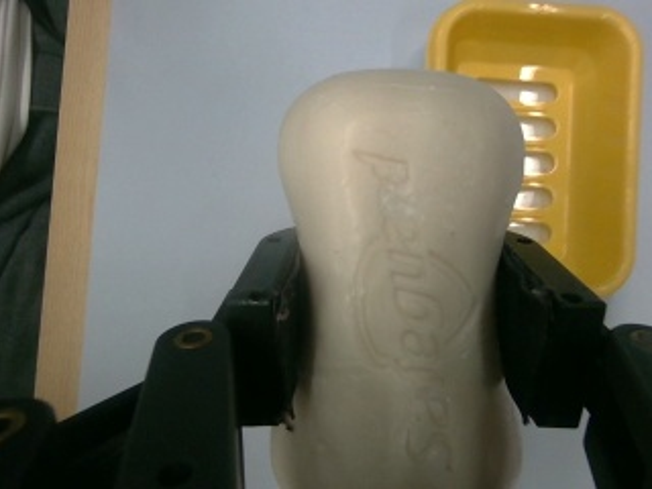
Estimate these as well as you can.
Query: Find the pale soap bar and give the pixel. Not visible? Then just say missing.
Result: x=406, y=265
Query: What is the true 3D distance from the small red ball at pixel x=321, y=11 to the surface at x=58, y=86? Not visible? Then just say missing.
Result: missing
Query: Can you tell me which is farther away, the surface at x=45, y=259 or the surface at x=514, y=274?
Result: the surface at x=45, y=259
